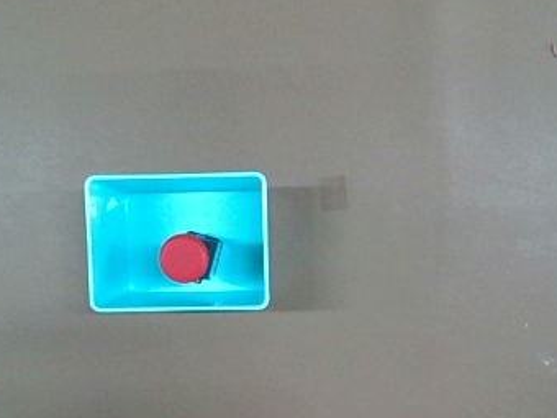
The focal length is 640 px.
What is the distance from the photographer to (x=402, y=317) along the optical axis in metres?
0.557

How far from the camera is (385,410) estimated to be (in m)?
0.555

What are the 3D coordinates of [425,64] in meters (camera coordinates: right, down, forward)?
(0.129, -0.125, 0.562)

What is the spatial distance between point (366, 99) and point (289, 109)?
0.068 m

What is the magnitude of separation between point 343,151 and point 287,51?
9.9 centimetres

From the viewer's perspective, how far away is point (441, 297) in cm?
55.4

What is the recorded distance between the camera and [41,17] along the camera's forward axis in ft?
1.946

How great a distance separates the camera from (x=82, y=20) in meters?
0.590

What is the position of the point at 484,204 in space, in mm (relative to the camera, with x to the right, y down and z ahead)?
(182, -4, 554)

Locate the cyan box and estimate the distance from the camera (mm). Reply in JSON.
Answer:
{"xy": [176, 184], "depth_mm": 536}

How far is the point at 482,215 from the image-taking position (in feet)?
1.815

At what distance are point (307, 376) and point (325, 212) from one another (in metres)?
0.148

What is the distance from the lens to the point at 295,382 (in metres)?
0.563

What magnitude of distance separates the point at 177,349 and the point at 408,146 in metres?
0.275

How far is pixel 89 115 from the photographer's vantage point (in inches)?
23.11

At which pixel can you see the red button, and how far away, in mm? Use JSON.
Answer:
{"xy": [185, 259], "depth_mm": 471}
